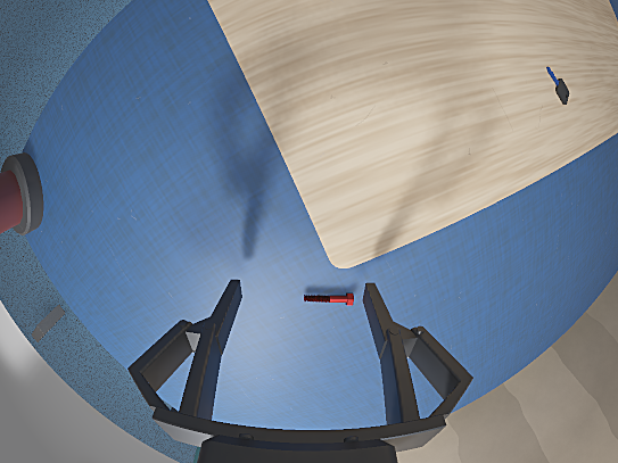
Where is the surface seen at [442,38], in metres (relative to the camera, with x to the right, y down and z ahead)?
(0.093, -0.134, 0.115)

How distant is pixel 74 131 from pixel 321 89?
204mm

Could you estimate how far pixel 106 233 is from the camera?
160 millimetres

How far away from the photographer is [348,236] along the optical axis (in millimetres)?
165

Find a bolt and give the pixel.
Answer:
[331,298]

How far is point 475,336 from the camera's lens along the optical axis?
8.47 inches

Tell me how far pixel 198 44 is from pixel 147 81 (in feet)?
0.144

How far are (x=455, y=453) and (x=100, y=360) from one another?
2519mm

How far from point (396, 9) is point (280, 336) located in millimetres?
268

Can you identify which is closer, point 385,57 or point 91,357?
point 385,57

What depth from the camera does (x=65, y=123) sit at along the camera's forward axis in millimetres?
122

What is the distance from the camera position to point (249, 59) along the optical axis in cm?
12.2

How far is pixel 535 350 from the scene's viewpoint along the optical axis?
0.252 metres

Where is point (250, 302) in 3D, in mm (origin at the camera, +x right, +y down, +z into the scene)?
(-46, 56, 185)

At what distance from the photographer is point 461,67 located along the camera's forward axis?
0.401 feet

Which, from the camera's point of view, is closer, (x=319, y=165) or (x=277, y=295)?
(x=319, y=165)

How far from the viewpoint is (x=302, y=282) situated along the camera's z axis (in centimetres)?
17.9

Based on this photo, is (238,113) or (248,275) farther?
(248,275)
